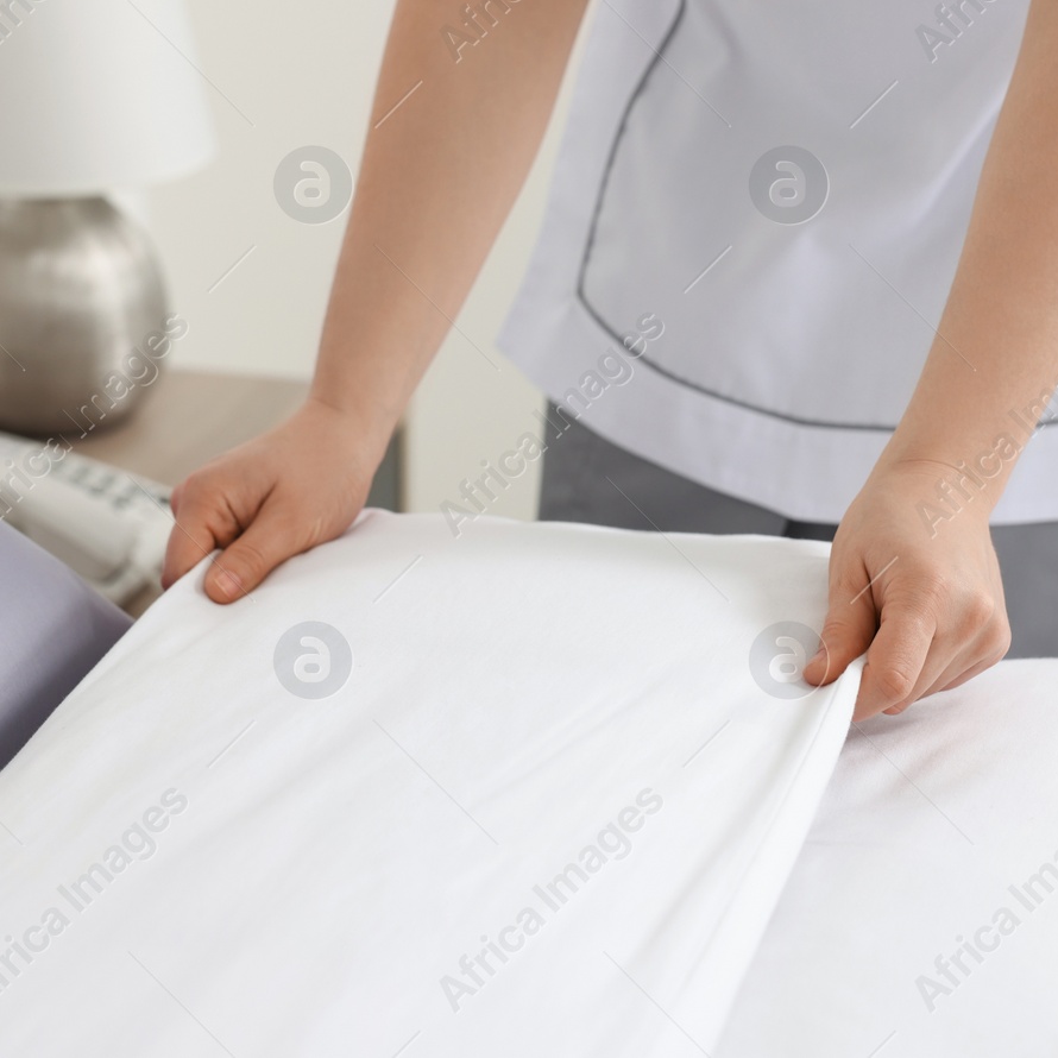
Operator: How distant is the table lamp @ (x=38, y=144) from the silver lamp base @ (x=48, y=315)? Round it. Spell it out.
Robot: Twelve centimetres.
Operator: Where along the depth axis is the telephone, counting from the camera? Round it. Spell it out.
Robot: One hundred forty-six centimetres.
